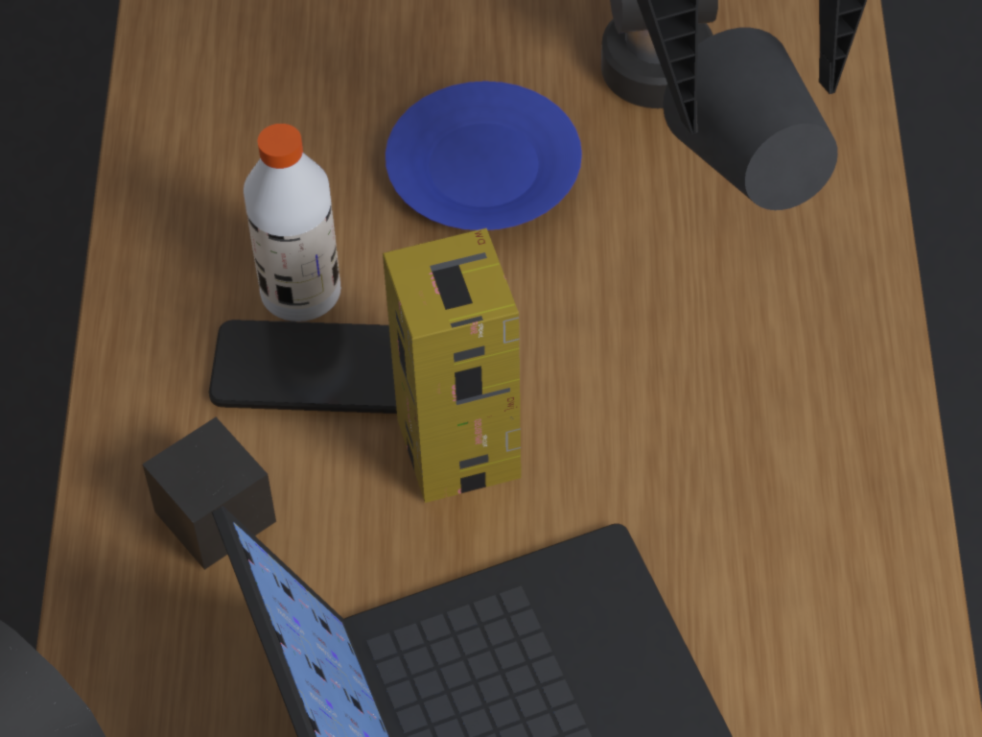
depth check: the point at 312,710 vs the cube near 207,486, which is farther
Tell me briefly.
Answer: Looks like the cube near 207,486.
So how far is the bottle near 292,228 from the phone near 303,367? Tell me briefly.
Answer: Around 0.11 m.
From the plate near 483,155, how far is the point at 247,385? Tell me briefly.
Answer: Roughly 0.28 m in a straight line.
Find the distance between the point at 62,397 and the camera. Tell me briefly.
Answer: Its depth is about 2.53 m.
